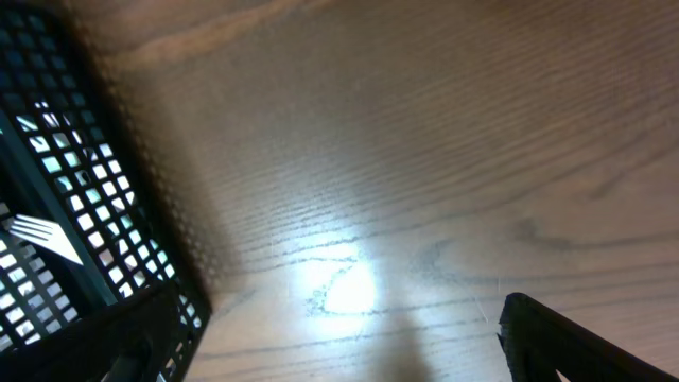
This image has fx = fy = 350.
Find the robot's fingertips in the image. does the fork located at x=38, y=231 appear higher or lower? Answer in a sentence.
In the image, the fork located at x=38, y=231 appears higher than the robot's fingertips.

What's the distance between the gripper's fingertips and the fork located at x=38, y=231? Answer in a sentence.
The fork located at x=38, y=231 sits 286mm from the gripper's fingertips.

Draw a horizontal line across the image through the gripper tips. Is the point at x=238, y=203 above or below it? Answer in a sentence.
The point at x=238, y=203 appears above the gripper tips in the image.

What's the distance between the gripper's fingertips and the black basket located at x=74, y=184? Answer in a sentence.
The black basket located at x=74, y=184 sits 190mm from the gripper's fingertips.

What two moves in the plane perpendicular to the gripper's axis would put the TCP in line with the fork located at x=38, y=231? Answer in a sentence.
To line the gripper up with the fork located at x=38, y=231 in its own frame, it should move 231mm left and 68mm down.

